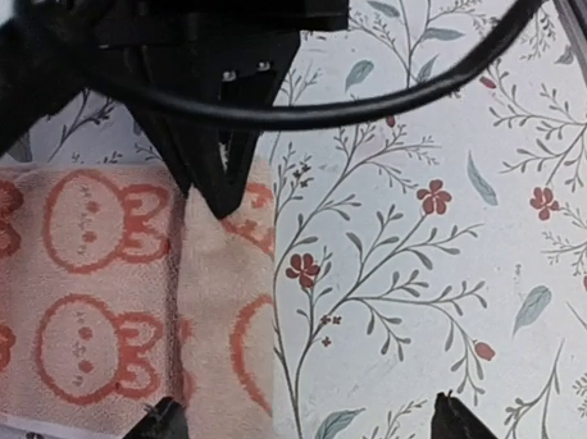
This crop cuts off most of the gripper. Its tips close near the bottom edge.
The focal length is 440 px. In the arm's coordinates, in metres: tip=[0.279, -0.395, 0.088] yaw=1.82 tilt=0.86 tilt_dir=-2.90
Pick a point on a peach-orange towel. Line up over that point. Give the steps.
Peach-orange towel: pixel (54, 307)
Spot straight below the gripper: (308, 402)
Offset right in the image ≈ -0.115 m
Offset up in the image ≈ 0.033 m
Image right, in the arm's axes = (cos(yaw), sin(yaw)) = (cos(1.82), sin(1.82)) = (-0.247, 0.969)
Image up, in the arm's axes = (-sin(yaw), cos(yaw)) = (-0.969, -0.247)
Move = offset right × image right + offset up × image up = -0.115 × (-0.247, 0.969) + 0.033 × (-0.969, -0.247) = (-0.004, -0.120) m
Goal = tip + move = (0.279, -0.395) + (-0.004, -0.120) = (0.275, -0.515) m
Distance to move = √((-0.004)² + (-0.120)²) = 0.120 m
Lined up before moving (within 0.02 m)? 0.120 ≥ 0.02, so no
